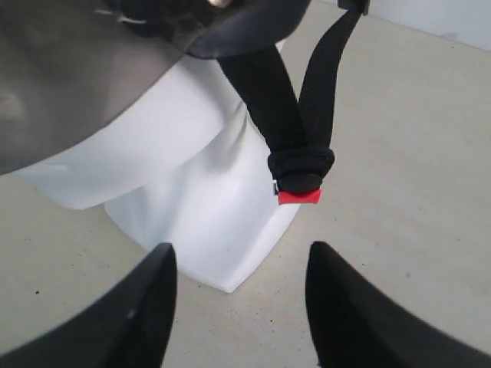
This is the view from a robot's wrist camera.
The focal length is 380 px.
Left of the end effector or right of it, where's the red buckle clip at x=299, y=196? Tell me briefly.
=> Right, I think.
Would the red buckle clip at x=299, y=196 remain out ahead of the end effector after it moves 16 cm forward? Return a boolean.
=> False
